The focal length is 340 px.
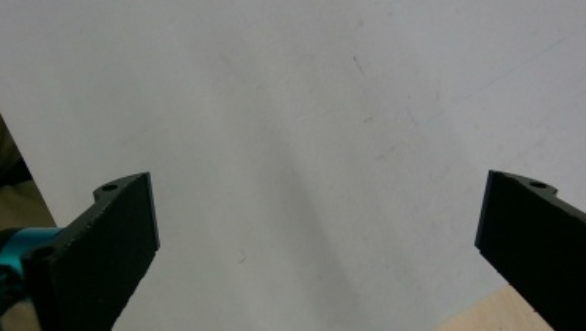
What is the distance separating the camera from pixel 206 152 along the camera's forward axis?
0.769 ft

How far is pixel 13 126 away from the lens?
0.754 ft

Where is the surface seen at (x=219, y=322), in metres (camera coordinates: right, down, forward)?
(-0.049, 0.104, 0.225)

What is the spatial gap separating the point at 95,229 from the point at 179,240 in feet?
0.552

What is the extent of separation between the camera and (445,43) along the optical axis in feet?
0.819

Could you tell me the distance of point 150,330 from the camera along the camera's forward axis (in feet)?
0.729

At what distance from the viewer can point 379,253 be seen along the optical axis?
0.769ft

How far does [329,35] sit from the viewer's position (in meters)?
0.246

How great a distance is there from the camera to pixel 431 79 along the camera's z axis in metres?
0.247

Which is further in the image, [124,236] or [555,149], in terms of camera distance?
[555,149]

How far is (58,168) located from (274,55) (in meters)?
0.169

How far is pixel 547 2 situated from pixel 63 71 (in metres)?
0.355

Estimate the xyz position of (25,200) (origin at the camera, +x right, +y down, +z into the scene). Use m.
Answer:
(-0.291, 0.038, 0.357)

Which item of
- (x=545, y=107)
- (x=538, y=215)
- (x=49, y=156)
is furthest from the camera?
(x=545, y=107)

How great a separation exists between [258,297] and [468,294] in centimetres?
14.3

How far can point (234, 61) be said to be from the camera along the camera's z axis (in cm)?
24.1

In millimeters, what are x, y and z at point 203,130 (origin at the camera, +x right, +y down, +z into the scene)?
(-62, -24, 236)

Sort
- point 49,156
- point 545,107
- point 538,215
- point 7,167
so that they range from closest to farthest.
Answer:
point 538,215 < point 49,156 < point 545,107 < point 7,167

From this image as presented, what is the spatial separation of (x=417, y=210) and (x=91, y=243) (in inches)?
8.39

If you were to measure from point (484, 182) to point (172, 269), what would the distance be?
0.223 metres

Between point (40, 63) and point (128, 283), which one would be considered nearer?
point (128, 283)

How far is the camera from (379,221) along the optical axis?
0.236 metres
